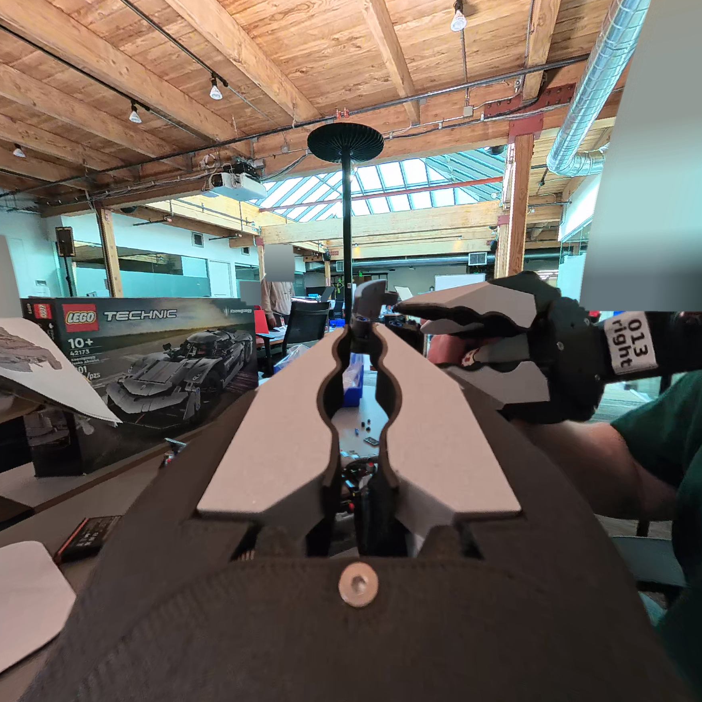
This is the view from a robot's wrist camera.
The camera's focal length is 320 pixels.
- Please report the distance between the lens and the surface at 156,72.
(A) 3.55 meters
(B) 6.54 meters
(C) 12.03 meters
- A
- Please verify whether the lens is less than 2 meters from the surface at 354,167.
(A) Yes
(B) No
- B
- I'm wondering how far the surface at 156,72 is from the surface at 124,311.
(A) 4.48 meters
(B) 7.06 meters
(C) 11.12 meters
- A
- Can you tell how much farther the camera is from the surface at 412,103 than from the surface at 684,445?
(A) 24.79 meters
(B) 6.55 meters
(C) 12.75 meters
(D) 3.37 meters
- D
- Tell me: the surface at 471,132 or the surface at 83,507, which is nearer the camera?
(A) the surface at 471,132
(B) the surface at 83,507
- B
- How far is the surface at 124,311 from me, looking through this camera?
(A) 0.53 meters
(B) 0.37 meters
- A
